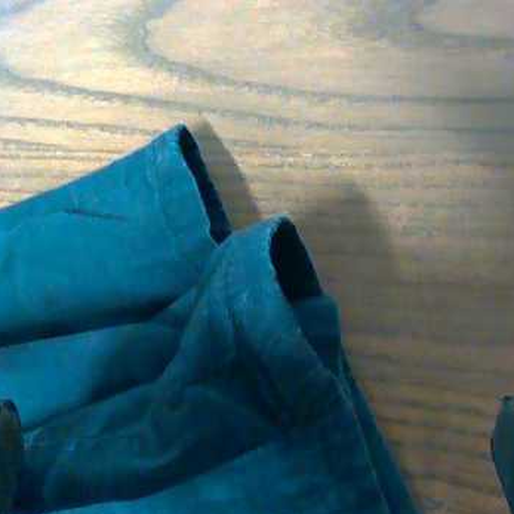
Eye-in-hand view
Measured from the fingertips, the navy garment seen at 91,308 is 0.09 meters away.
